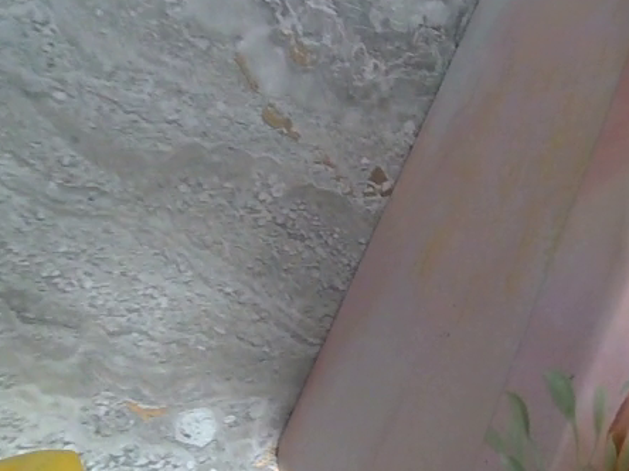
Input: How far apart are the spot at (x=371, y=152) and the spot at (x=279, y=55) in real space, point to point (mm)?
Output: That's roughly 37 mm.
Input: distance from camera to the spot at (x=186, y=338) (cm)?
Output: The depth is 14.0 cm.
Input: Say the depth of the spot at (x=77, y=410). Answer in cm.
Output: 12.9 cm.
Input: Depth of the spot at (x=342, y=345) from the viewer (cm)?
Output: Somewhere near 14.6 cm.
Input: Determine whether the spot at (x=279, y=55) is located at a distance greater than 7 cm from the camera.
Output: Yep.
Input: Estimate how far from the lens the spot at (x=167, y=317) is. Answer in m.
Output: Roughly 0.138 m from the viewpoint.
